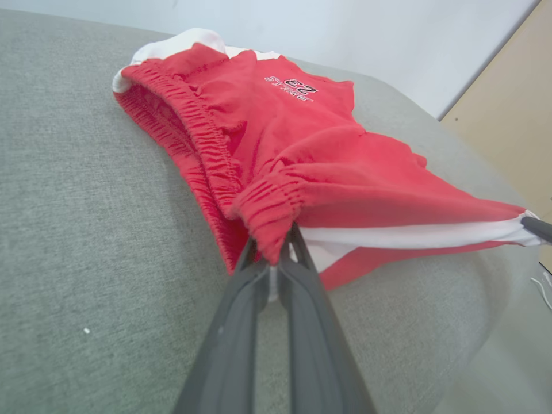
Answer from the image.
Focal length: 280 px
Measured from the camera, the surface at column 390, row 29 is 78.1 centimetres away.
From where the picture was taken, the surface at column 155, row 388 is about 10.7 centimetres away.
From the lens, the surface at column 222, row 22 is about 54.5 centimetres away.
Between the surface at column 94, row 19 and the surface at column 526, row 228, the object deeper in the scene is the surface at column 94, row 19.
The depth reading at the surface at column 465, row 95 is 125.6 centimetres.
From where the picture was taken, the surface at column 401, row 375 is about 16.6 centimetres away.
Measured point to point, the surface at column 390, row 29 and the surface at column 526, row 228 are 74.1 centimetres apart.
